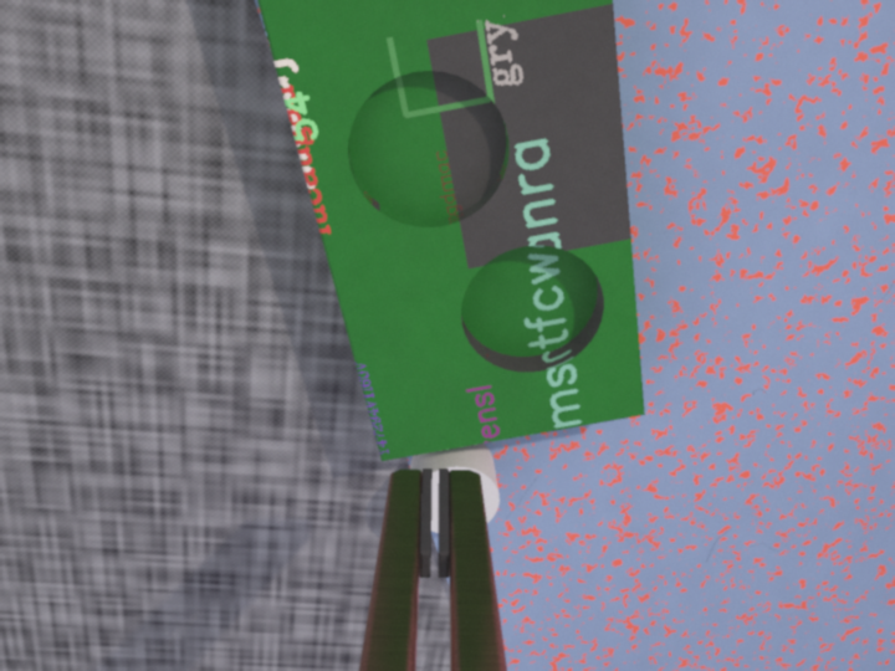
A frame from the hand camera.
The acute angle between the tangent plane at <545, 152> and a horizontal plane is 0°.
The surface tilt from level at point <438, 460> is 90°.
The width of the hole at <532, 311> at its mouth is 1.1 inches.
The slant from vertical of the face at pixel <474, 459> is 0°.
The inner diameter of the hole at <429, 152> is 1.1 inches.
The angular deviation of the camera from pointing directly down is 30°.
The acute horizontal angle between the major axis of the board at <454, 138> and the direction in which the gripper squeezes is 79°.
